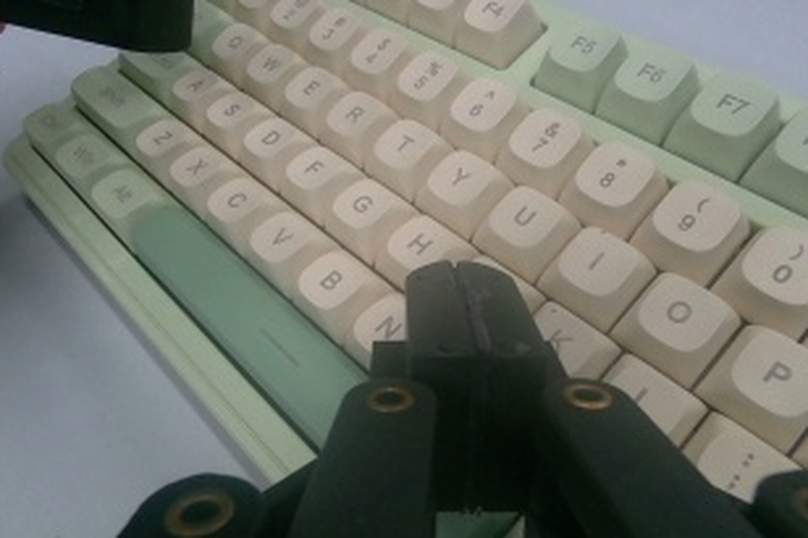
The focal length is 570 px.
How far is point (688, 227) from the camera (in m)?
0.113
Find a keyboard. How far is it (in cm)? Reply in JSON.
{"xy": [371, 137], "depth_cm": 14.7}
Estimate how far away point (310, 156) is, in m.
0.147
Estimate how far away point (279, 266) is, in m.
0.132
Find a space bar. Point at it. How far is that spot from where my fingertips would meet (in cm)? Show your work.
Where the fingertips would meet: at (458, 348), depth ≈ 11.2 cm
Space bar: at (282, 350), depth ≈ 12.2 cm
Ahead = object depth - fingertip depth = 12.2 - 11.2 = 1.0 cm
Right of the fingertips ≈ -3.7 cm
Down from the fingertips ≈ 0.1 cm
Straight-line distance = √(ahead² + right² + down²) = √(1.0² + (-3.7)² + 0.1²) = 3.8 cm
